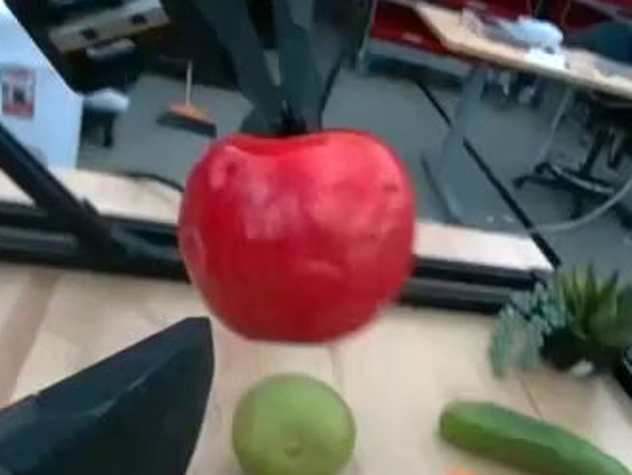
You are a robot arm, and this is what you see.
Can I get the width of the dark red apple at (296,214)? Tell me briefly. That'd be about 7.1 cm.
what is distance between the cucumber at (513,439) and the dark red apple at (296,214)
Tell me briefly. approx 36.3 cm
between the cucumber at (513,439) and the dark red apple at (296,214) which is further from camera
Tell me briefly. The cucumber, it's more distant.
